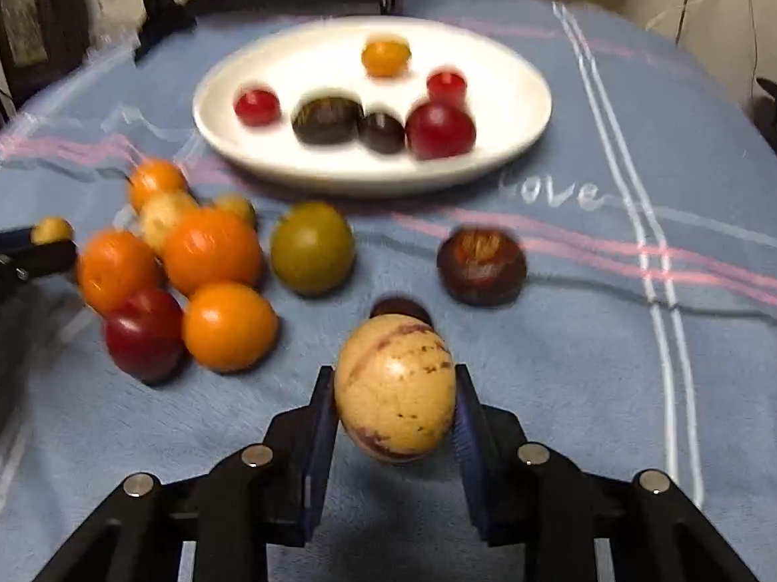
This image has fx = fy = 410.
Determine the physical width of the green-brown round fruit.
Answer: 0.038 metres.
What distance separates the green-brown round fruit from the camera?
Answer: 0.167 metres.
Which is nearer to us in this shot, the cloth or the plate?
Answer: The cloth.
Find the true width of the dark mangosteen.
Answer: 0.040 metres.
